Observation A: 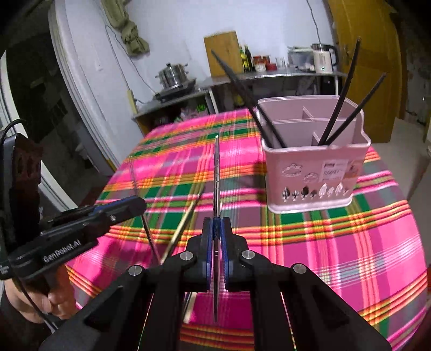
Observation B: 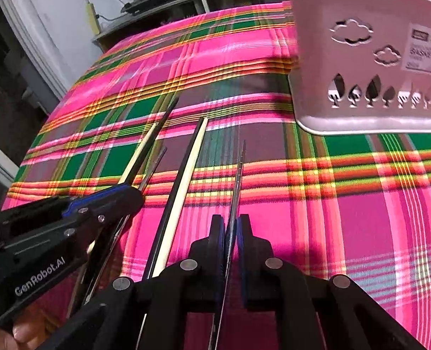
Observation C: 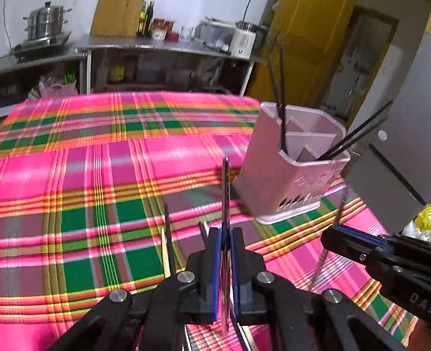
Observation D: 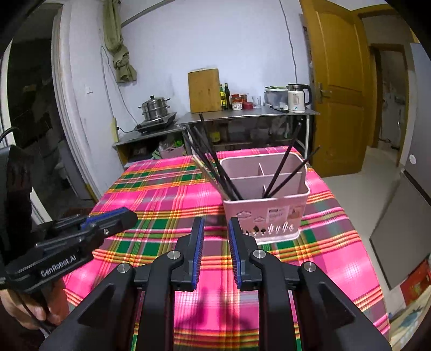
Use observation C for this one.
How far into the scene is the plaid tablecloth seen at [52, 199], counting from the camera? 0.239 metres.
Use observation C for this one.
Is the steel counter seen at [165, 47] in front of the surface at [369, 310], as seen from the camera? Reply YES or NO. NO.
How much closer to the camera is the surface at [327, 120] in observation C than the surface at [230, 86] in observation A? 0.990 metres.
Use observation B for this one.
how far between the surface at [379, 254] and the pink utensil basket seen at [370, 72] 0.110 metres.
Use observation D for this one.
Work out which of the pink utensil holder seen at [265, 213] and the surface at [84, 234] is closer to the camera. The surface at [84, 234].
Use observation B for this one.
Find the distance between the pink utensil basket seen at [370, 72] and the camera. 0.098 metres.
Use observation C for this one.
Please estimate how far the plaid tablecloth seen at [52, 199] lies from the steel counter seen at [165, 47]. 1.079 metres.
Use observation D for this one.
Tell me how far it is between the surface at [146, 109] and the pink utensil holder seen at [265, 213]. 1.445 metres.
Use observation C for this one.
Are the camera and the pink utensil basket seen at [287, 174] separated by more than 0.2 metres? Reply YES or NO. YES.
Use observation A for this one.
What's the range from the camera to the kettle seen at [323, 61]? 0.749 metres.
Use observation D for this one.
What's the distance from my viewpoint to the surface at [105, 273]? 0.266 metres.
